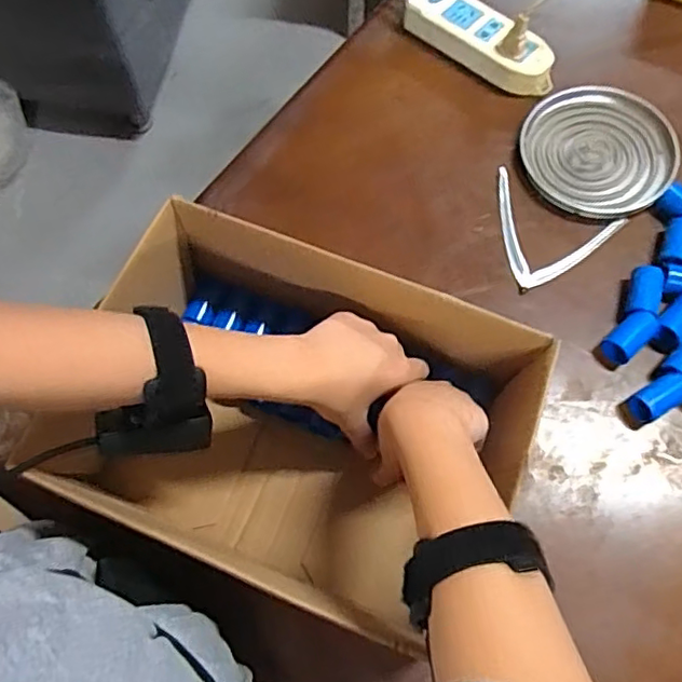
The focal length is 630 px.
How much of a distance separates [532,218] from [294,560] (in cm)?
37.6

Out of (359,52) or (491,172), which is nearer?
(491,172)

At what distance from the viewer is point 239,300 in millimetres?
521

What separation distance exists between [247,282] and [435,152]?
24.9cm

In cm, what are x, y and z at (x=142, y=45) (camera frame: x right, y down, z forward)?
(-42.5, -63.3, 136.3)

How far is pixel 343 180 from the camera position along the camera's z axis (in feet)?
1.998

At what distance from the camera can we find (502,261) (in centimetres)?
58.2

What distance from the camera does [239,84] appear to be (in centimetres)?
155.0

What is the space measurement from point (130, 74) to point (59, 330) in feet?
3.910

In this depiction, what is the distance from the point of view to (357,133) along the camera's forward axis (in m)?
0.630

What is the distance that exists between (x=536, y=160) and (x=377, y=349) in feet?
1.038

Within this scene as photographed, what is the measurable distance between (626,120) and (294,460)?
0.459 metres

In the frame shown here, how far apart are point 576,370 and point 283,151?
33.9cm

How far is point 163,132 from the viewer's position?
59.69 inches

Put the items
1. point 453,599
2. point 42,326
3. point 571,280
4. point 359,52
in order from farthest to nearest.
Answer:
point 359,52 > point 571,280 > point 42,326 > point 453,599

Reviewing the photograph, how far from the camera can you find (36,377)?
0.314m

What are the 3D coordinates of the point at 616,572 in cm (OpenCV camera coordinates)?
(21.0, 17.6, 48.1)

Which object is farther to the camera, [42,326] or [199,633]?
[199,633]

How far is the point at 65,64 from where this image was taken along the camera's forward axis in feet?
4.242

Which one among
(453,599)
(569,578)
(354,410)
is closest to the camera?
(453,599)

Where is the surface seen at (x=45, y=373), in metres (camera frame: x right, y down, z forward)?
(-0.148, 0.017, 0.316)

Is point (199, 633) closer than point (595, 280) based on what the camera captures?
Yes

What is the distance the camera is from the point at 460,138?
635 mm
